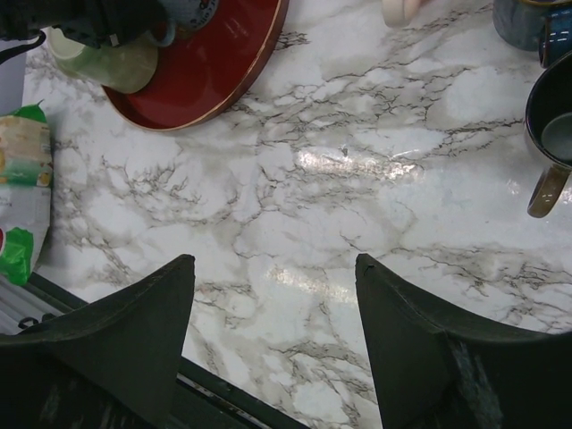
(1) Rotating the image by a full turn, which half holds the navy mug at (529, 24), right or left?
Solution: Right.
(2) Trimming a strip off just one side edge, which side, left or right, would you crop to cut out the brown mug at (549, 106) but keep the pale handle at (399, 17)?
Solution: Right.
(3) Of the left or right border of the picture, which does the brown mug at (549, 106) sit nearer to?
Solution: Right.
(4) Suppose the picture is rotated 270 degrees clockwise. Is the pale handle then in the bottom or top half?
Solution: Top.
